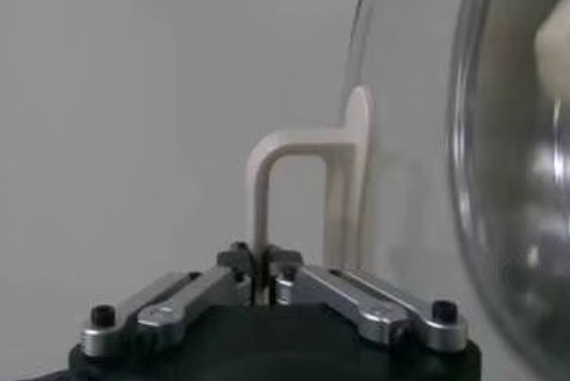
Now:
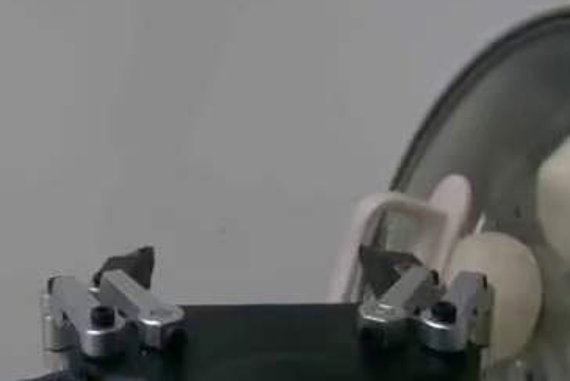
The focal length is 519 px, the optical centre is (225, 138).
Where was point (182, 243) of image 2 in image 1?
[246, 97]
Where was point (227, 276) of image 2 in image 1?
[296, 126]
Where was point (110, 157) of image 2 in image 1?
[160, 16]
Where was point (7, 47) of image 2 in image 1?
out of view
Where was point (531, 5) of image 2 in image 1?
out of view
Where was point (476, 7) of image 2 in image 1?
out of view
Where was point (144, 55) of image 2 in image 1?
out of view
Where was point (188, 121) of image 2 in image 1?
out of view
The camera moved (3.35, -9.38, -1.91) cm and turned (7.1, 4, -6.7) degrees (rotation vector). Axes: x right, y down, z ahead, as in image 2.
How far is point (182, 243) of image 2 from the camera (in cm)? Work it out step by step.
Same point in image 1: (246, 97)
Lens distortion: small
With the camera's turn undone = (246, 97) rotated by (-7.1, -4, 6.7) degrees = (211, 162)
Shift in y = 162 - 243 = -81 px
Pixels from centre = 162 - 138 = 24 px
Depth = (focal length * move down - pixels from centre * move ahead) / shift = (519 * (-9.38) - 24 * (-1.91)) / (-81) = (-4868.22 - (-45.84)) / (-81) = -4822.38 / (-81) = 59.5 cm
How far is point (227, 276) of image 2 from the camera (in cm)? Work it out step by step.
Same point in image 1: (296, 126)
Lens distortion: small
With the camera's turn undone = (296, 126) rotated by (-7.1, -4, 6.7) degrees = (257, 196)
Shift in y = 196 - 276 = -80 px
Pixels from centre = 196 - 138 = 58 px
Depth = (focal length * move down - pixels from centre * move ahead) / shift = (519 * (-9.38) - 58 * (-1.91)) / (-80) = (-4868.22 - (-110.78)) / (-80) = -4757.44 / (-80) = 59.5 cm
